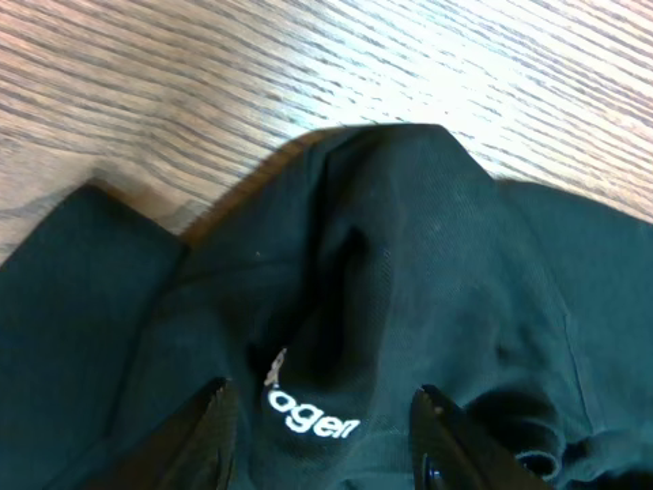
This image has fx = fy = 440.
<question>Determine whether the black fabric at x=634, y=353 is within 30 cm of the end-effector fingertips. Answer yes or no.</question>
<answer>yes</answer>
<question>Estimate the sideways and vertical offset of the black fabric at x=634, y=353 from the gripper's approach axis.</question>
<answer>right: 13.3 cm, down: 5.2 cm</answer>
